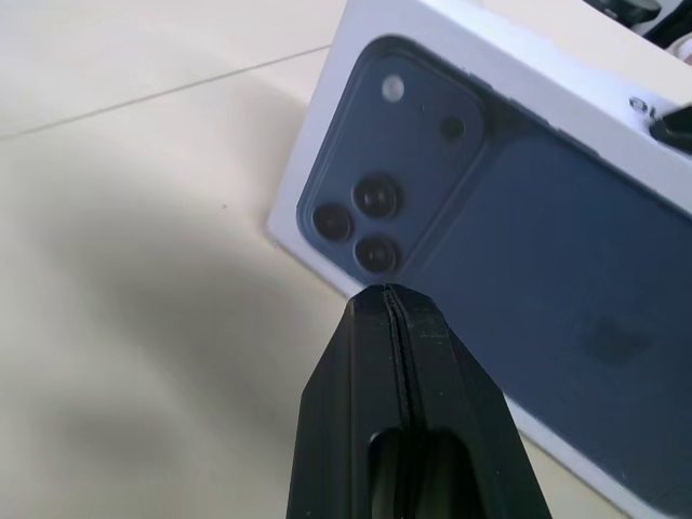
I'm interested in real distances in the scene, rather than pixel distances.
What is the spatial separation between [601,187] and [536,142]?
0.058 ft

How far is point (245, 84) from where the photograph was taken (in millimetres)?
205

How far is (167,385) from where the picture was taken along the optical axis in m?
0.121

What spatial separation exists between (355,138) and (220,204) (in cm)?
6.2

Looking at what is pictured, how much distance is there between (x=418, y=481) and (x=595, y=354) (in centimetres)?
7.1

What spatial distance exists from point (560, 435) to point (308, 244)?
0.100 meters

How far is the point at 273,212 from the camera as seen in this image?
0.511ft

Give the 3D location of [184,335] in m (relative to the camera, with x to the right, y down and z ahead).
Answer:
(-0.050, 0.023, 0.130)

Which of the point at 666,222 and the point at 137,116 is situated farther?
the point at 137,116

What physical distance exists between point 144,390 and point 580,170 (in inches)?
4.95

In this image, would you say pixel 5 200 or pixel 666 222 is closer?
pixel 666 222

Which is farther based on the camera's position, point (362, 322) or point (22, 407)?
point (22, 407)

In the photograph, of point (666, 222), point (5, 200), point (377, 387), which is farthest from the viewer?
point (5, 200)

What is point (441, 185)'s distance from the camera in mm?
112

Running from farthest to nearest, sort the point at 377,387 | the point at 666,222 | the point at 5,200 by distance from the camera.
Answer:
the point at 5,200, the point at 666,222, the point at 377,387

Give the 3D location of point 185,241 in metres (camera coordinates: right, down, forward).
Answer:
(-0.056, -0.007, 0.147)

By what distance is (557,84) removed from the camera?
95 millimetres

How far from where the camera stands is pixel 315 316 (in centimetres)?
14.4

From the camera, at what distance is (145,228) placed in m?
0.146

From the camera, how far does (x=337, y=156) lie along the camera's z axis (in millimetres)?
130

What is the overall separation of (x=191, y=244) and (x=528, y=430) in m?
0.124

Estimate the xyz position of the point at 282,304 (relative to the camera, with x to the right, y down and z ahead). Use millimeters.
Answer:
(-21, 15, 143)

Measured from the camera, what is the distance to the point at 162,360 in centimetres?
12.4
